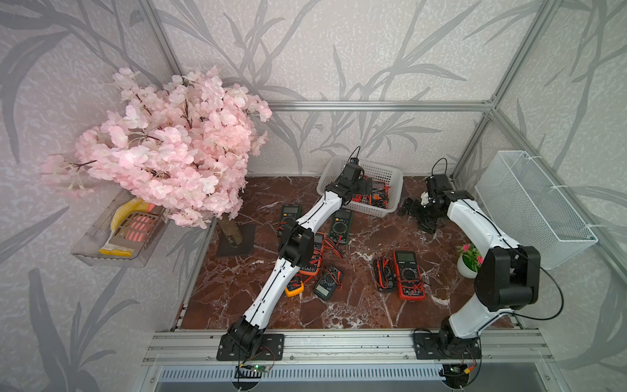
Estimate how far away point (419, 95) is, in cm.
96.0
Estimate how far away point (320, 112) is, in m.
1.01
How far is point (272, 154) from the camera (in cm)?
117.4
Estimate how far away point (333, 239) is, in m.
0.97
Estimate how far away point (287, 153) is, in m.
1.17
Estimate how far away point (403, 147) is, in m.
1.16
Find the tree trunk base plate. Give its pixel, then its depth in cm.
(247, 245), 97.7 cm
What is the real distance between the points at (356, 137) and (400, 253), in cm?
54.7
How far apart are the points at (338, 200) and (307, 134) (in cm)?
44.2
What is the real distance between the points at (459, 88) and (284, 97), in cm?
68.4
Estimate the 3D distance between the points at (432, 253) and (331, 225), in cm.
42.2
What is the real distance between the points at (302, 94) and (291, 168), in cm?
40.4
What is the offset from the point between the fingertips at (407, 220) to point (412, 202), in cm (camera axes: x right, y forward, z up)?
-0.7, -7.8, 7.1
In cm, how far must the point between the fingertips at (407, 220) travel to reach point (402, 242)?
13.3
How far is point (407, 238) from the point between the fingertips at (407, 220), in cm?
13.5
